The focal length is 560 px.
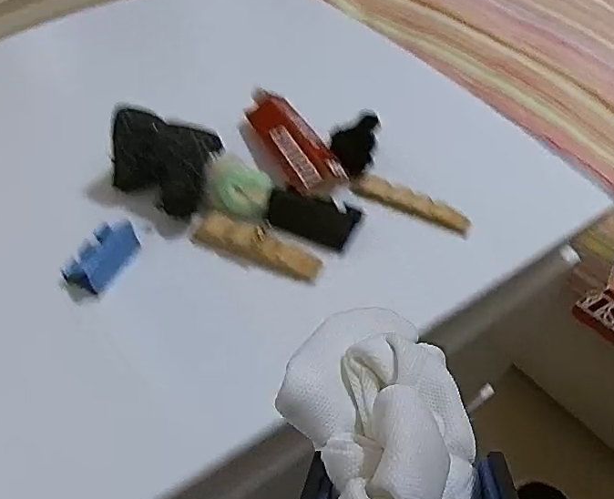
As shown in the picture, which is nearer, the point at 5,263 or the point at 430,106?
the point at 5,263

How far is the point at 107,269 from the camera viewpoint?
22.7 centimetres

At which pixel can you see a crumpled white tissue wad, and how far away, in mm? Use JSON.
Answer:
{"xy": [393, 447], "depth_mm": 96}

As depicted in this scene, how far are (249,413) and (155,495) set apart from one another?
0.045 meters

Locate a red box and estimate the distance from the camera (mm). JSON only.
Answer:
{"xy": [293, 146], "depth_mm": 270}

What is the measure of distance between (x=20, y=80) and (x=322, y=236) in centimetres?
25.6

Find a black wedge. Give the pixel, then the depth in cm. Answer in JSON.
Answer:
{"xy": [311, 220], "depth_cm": 24.7}

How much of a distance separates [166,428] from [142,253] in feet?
0.277

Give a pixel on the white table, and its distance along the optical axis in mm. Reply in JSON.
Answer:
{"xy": [37, 356], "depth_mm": 201}

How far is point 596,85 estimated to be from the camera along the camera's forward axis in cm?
57.4

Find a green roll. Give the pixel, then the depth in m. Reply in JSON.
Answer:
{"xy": [240, 188], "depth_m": 0.250}

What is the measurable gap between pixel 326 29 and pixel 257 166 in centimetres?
17.9

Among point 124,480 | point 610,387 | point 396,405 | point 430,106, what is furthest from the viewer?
point 610,387

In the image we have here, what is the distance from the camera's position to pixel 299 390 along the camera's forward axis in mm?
119

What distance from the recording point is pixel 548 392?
0.666 metres

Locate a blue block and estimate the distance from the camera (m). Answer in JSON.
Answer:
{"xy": [101, 257], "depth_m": 0.225}

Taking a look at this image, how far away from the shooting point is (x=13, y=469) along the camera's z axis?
169 mm

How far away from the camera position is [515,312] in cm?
31.2

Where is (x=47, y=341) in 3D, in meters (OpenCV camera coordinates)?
(-0.105, 0.032, 0.207)

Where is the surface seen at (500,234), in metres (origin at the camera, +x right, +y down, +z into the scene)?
(0.095, -0.009, 0.266)

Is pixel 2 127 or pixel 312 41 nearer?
pixel 2 127

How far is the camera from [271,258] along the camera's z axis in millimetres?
235

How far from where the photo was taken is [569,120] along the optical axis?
53.6 centimetres
